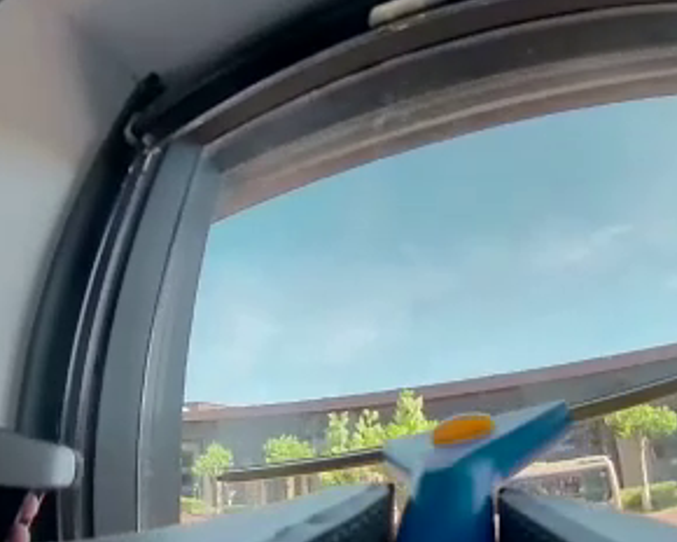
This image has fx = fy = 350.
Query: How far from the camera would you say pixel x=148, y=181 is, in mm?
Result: I'd estimate 536 millimetres.
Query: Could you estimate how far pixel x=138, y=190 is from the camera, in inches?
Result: About 20.6 inches.
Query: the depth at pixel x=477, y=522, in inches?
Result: About 3.1 inches from the camera.
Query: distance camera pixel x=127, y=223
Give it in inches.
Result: Approximately 19.5 inches.
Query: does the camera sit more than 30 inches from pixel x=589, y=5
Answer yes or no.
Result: No
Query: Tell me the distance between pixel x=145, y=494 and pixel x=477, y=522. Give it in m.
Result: ~0.456 metres
